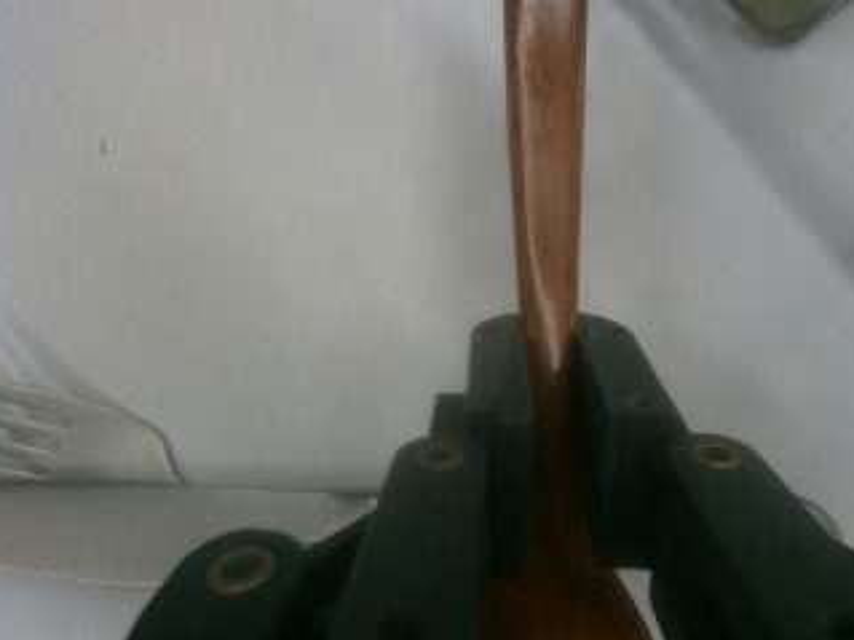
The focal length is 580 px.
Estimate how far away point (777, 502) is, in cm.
6.0
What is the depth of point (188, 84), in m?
0.15
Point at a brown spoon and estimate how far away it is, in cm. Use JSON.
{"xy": [568, 603], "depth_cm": 8.5}
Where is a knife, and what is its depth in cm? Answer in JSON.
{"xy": [84, 534], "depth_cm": 12.5}
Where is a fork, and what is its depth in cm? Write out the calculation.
Position in the image: (92, 448)
Edges: (46, 479), (61, 395)
Size in pixels = sqrt((61 - 46)^2 + (479 - 395)^2) = 85 px
True size: about 1.9 cm
Distance from the camera = focal length * true size / size in pixels = 580 * 1.9 / 85 = 13.0 cm
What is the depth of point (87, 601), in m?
0.13
